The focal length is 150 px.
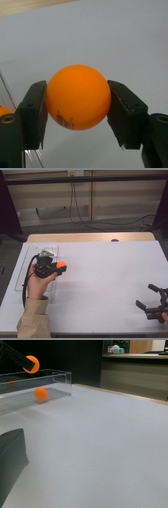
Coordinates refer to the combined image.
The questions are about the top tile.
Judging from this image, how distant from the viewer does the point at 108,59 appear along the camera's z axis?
0.293 metres

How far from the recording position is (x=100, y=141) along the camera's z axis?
20.6 centimetres

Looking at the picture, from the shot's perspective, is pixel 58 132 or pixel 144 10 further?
pixel 144 10

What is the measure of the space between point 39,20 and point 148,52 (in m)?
0.232

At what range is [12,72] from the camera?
22.7cm

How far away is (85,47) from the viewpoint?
296 millimetres

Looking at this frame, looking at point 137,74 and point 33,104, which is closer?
point 33,104

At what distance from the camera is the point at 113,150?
20.5 centimetres

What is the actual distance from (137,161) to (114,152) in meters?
0.032

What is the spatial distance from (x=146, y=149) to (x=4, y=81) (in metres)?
0.207

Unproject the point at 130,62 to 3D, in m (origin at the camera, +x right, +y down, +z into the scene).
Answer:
(0.085, -0.041, 0.304)

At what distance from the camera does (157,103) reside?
0.265 meters

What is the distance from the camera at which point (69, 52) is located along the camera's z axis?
27.9 centimetres

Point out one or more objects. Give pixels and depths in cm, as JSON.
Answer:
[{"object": "orange ball", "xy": [78, 97], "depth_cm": 6.9}]

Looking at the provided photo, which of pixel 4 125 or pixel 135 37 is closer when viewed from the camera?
pixel 4 125

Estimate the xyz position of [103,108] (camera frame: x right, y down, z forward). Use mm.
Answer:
(10, 12, 80)

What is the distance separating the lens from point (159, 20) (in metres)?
0.415

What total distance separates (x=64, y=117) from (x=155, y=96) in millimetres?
232
